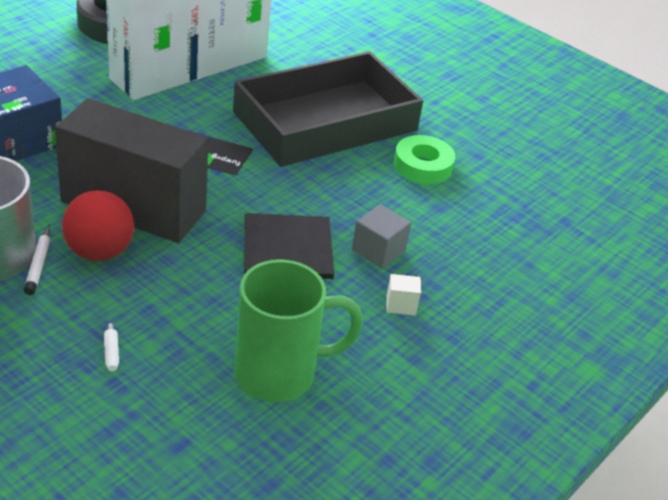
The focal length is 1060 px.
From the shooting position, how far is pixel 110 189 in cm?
103.2

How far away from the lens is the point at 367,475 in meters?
0.857

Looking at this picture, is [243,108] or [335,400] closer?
[335,400]

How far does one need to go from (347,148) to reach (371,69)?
0.139 meters

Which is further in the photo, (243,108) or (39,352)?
(243,108)

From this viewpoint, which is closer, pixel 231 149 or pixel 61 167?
pixel 61 167

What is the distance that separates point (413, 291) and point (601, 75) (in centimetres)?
54.8

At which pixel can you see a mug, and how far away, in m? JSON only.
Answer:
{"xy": [284, 342], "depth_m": 0.855}

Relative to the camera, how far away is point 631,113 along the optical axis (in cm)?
131.6

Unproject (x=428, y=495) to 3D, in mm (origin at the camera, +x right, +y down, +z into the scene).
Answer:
(76, 197, 848)

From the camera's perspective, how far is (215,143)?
1173 mm

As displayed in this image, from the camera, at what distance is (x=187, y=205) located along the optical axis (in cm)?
102.7

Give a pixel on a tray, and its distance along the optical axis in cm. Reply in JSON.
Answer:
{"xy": [323, 103], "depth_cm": 125.2}

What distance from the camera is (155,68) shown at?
121.3 centimetres

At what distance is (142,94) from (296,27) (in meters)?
0.263

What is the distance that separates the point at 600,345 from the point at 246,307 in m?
0.358

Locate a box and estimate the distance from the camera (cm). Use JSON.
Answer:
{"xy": [134, 166], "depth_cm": 100.1}

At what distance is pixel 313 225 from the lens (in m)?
1.075

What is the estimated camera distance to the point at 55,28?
4.333 ft

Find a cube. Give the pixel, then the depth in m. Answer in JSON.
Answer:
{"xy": [381, 236], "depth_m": 1.025}

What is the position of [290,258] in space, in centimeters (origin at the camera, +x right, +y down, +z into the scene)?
(-4.3, 0.8, 103.4)
